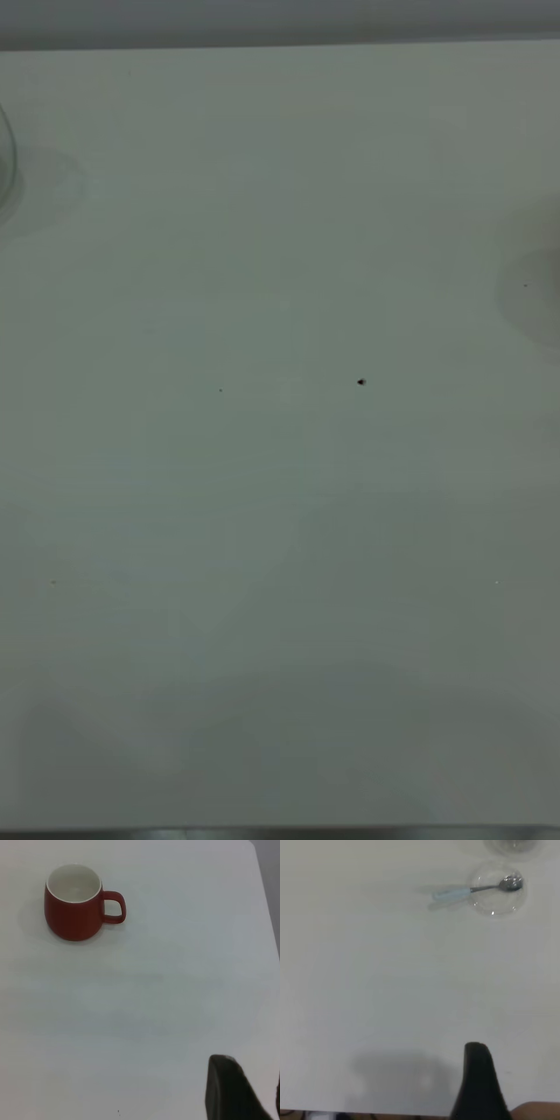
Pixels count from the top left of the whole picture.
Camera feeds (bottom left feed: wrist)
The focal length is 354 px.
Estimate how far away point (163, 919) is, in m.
0.602
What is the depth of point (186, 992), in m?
0.534
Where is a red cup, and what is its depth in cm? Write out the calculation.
Pixel: (74, 913)
Endpoints: (63, 865), (96, 933)
Apparent size = sqrt((96 - 63)^2 + (933 - 865)^2) = 76 px
Physical size: about 11.3 cm
Distance = focal length * physical size / apparent size = 354 * 11.3 / 76 = 52.6 cm
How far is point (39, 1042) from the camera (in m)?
0.477
